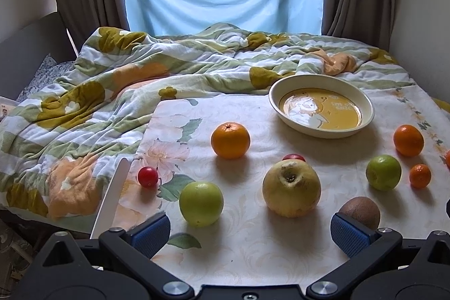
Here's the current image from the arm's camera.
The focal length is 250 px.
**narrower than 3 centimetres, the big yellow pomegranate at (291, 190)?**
no

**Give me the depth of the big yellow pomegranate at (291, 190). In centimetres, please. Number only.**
28

